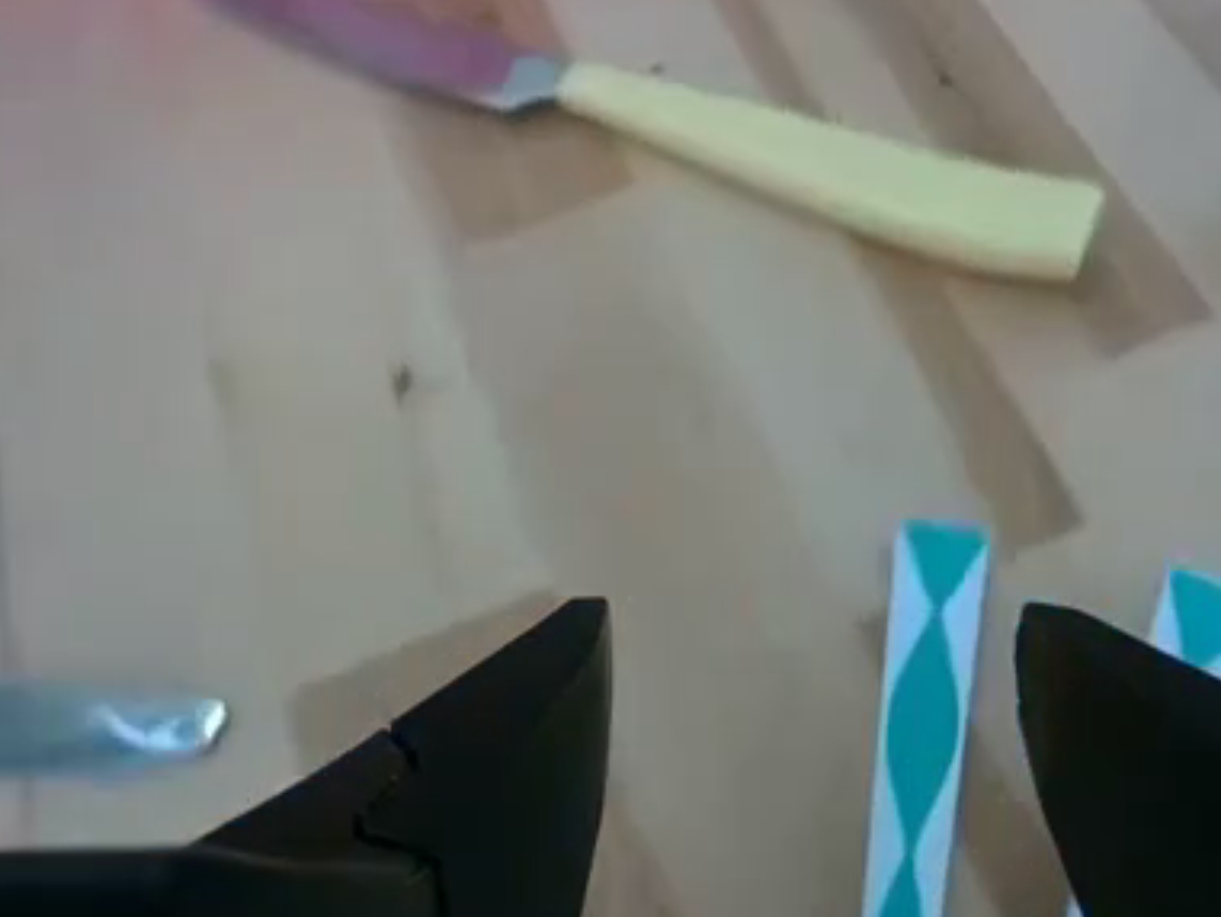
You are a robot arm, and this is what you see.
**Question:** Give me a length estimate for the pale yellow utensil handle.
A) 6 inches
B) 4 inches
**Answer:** B

